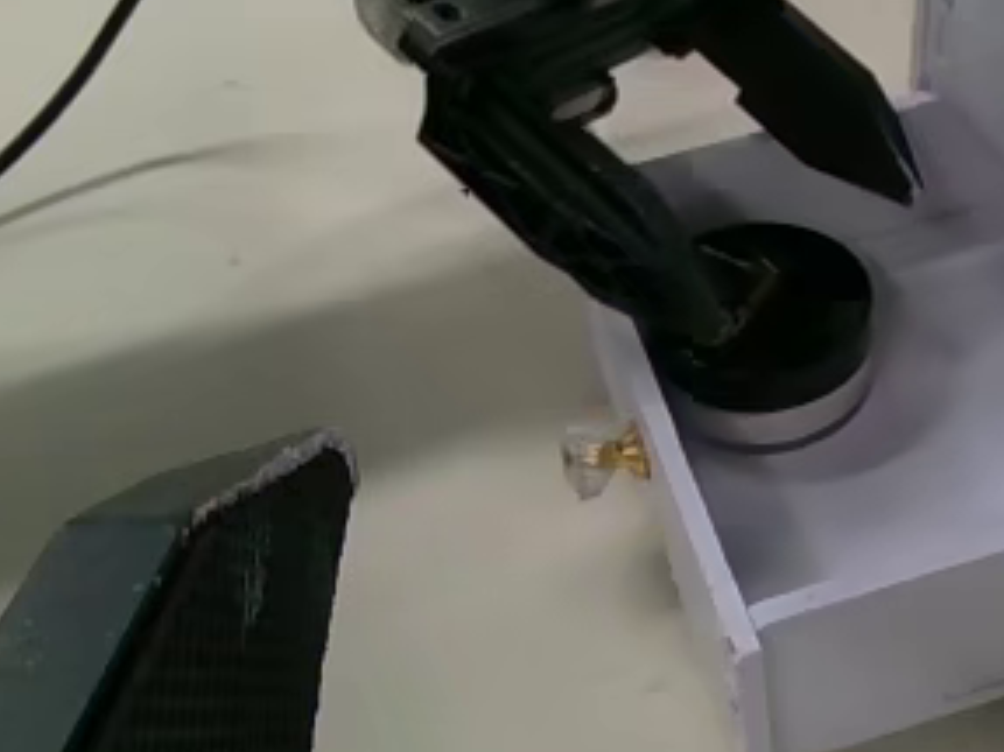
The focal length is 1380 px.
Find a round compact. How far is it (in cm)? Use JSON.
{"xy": [781, 382], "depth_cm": 31.1}
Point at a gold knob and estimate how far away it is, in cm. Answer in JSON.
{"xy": [596, 459], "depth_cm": 31.4}
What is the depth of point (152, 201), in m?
0.447
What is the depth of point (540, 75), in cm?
28.6
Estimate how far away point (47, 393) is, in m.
0.380
